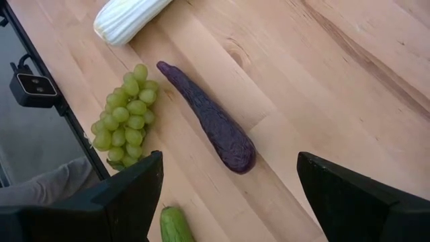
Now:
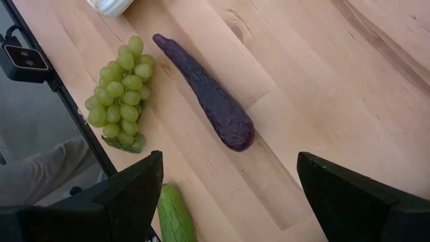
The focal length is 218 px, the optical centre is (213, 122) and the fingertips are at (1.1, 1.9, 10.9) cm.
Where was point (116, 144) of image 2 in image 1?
[120, 168]
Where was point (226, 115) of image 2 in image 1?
[228, 138]
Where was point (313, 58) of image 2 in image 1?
[310, 82]
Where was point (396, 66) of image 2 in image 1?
[390, 89]
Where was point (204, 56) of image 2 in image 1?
[206, 82]
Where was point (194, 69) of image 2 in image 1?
[196, 94]
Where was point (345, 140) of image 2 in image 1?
[346, 161]
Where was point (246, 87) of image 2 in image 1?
[246, 111]
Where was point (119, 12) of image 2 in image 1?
[125, 41]
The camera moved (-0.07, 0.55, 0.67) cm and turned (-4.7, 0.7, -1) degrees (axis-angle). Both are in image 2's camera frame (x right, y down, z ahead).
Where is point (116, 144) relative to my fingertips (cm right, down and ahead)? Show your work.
In image 1: (120, 168)
Lens distortion: small
Without the rotation = (120, 168) rotated by (4.7, -0.7, 1) degrees = (117, 148)
Disparity in y = 148 - 144 = 4 px, too small to triangulate
Estimated depth ≈ 26.7 cm
Right of the camera = (x - centre x) · depth / focal length = (116 - 213) · 26.7 / 218 = -11.9 cm
Down from the camera = (y - centre y) · depth / focal length = (144 - 122) · 26.7 / 218 = 2.7 cm
From the fingertips = (right, down, depth) - fingertips = (-11.9, 2.7, 26.7) - (1.1, 1.9, 10.9) = (-13.0, 0.8, 15.8) cm
Would closing now pinch that exact spot? no
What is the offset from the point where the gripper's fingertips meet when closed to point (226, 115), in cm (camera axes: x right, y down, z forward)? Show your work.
In image 1: (228, 138)
Lens distortion: small
Without the rotation = (228, 138) rotated by (4.7, -0.7, 1) degrees = (225, 120)
Disparity in y = 120 - 115 = 5 px, too small to triangulate
Estimated depth ≈ 21.2 cm
Right of the camera = (x - centre x) · depth / focal length = (226 - 213) · 21.2 / 218 = 1.3 cm
Down from the camera = (y - centre y) · depth / focal length = (115 - 122) · 21.2 / 218 = -0.7 cm
From the fingertips = (right, down, depth) - fingertips = (1.3, -0.7, 21.2) - (1.1, 1.9, 10.9) = (0.2, -2.6, 10.3) cm
Would closing now pinch that exact spot? no
